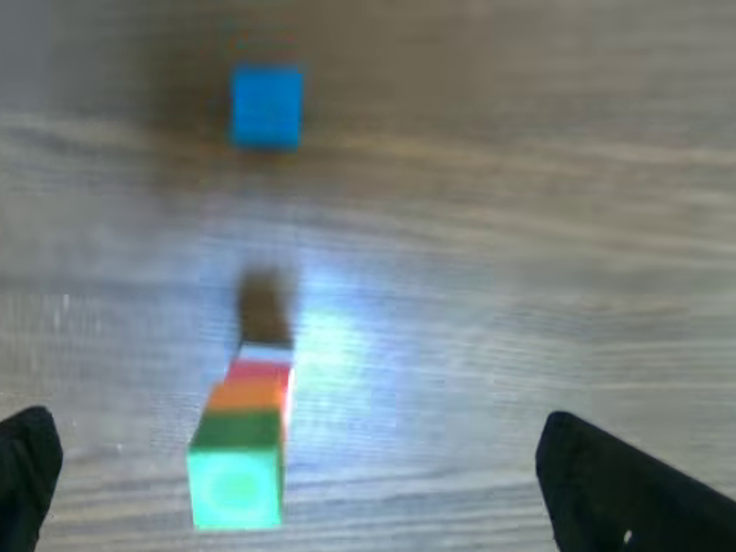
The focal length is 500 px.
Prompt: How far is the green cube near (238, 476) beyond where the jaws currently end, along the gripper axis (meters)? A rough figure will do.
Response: 0.03 meters

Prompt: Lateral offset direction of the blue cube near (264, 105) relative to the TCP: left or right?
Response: Left

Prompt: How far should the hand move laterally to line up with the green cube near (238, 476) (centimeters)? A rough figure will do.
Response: Left by 2 centimeters

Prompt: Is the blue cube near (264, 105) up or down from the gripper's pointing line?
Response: Up

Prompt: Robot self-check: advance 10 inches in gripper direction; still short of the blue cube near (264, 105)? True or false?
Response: False

